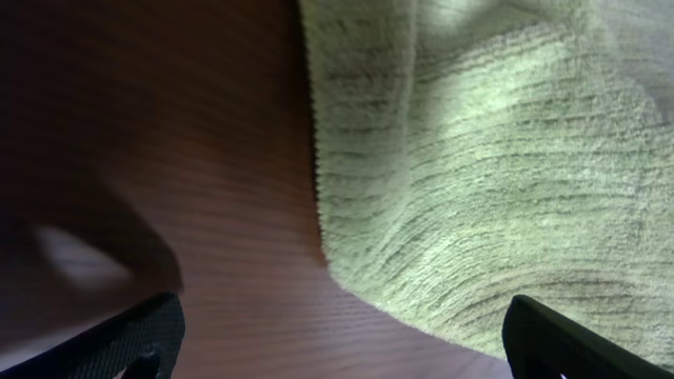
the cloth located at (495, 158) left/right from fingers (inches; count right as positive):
3
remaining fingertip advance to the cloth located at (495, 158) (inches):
3
